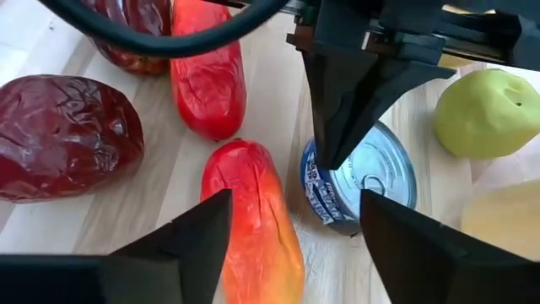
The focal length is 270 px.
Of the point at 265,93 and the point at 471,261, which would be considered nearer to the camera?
the point at 471,261

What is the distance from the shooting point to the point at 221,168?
171mm

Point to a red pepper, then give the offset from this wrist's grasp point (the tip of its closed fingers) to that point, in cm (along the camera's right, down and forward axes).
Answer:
[207, 72], offset (-5.3, -7.2, 7.3)

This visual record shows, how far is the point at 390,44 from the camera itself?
0.428 ft

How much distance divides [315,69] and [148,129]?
14.3cm

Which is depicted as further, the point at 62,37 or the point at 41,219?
the point at 62,37

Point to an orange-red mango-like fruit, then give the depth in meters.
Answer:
[252, 224], 0.155 meters

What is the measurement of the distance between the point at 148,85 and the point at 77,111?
9.2 centimetres

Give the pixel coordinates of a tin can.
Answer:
(363, 186)

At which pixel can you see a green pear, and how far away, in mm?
(484,110), 211 mm

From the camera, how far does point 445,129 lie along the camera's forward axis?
24.1 centimetres

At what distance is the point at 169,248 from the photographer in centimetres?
6.1

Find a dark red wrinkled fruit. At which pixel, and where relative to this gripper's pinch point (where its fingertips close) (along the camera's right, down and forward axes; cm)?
(68, 134), offset (-11.4, -2.8, 3.0)

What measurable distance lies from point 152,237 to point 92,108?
117 millimetres

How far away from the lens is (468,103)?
21.9 cm

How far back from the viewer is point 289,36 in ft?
0.467

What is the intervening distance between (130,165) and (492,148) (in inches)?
10.71

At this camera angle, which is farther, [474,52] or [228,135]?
[228,135]

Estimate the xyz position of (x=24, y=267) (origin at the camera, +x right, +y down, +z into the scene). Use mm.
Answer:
(-32, 15, 35)

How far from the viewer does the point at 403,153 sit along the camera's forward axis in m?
0.200

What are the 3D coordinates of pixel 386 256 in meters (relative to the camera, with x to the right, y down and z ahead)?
(0.036, 0.032, 0.085)

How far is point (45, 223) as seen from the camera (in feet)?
0.590
